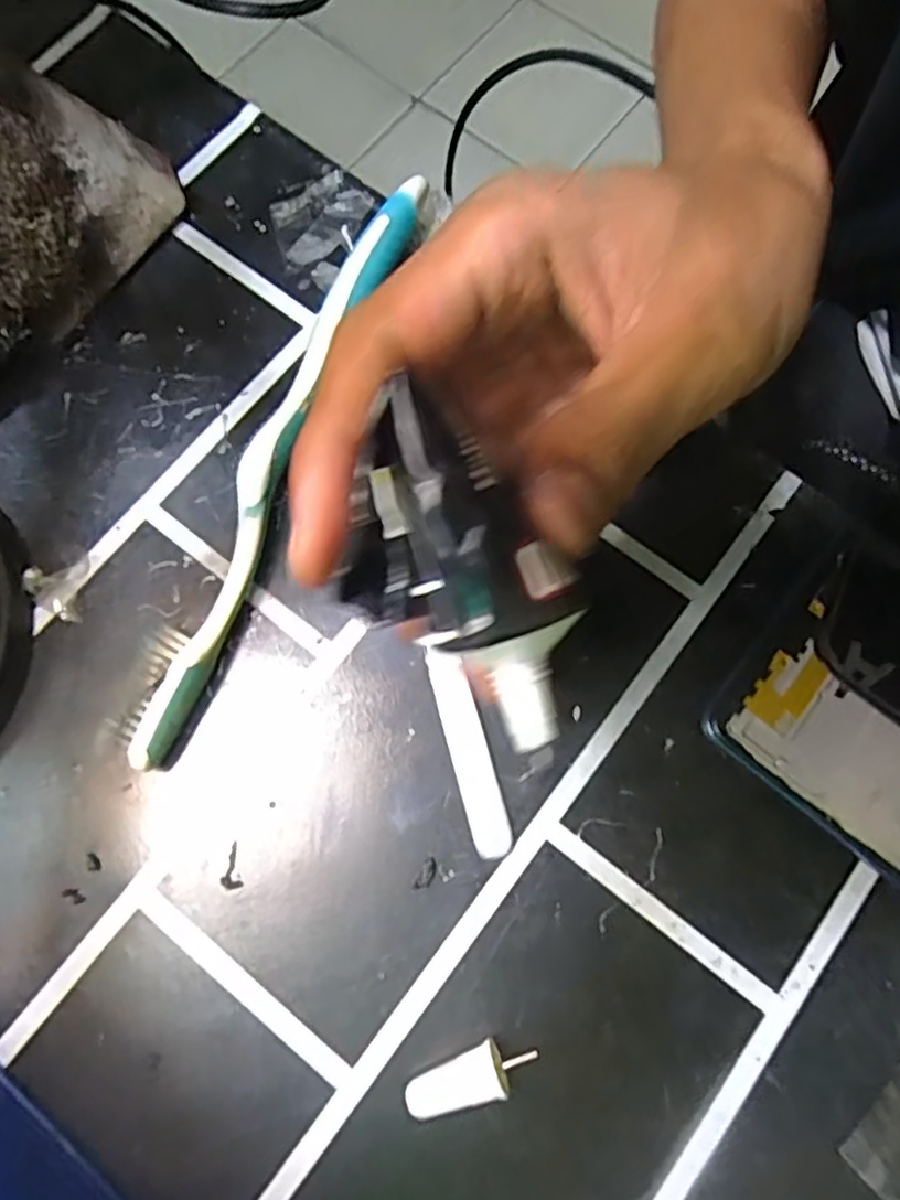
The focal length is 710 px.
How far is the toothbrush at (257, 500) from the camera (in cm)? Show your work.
Edges: (407, 182), (135, 768)
Real span across the view ≈ 18.2 cm
Span in pixels = √((407 − 135)² + (768 − 182)²) = 646 px
Distance = focal length × real span ÷ span in pixels = 710 × 18.2 ÷ 646 = 20.0 cm
